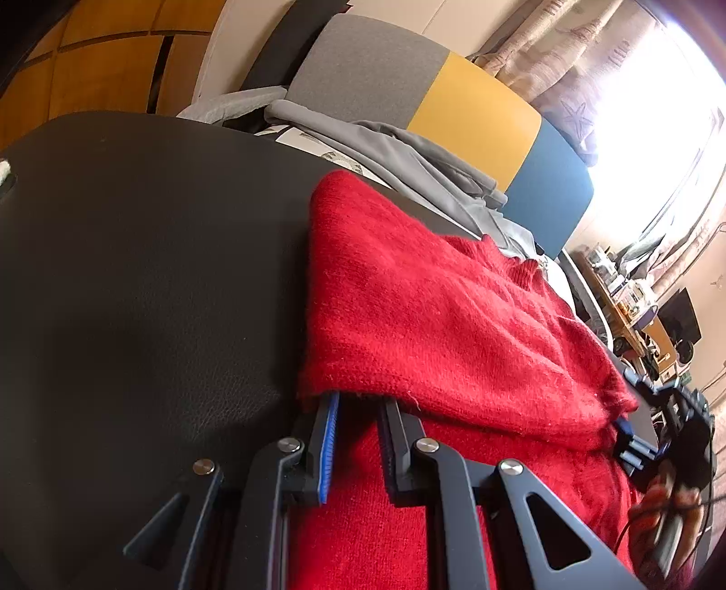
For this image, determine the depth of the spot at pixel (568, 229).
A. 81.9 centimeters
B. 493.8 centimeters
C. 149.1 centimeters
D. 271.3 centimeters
A
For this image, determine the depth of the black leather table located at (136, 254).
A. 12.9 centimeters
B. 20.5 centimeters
A
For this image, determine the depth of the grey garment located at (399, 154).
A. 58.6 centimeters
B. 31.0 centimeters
A
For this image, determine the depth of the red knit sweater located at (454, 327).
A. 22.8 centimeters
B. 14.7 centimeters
B
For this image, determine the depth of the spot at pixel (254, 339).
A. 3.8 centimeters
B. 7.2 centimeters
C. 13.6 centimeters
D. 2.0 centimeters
C
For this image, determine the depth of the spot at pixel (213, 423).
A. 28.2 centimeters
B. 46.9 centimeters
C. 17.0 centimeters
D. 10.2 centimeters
D
